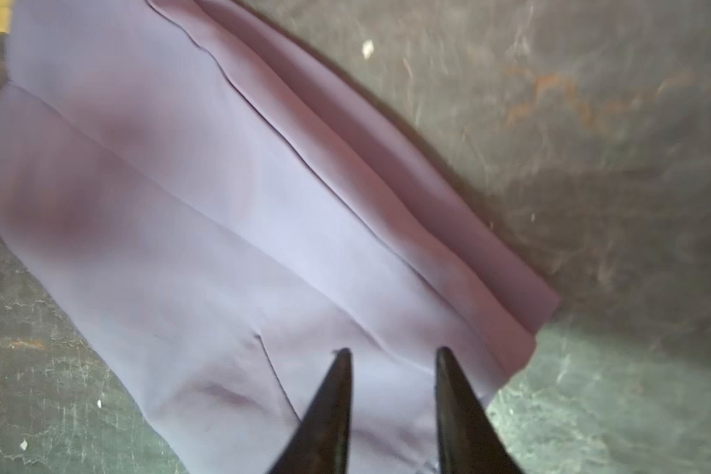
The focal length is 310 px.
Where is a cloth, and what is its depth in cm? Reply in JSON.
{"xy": [239, 231], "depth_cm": 17.0}
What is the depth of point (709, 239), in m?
0.120
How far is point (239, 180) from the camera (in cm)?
16.8
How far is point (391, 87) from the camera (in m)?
0.169
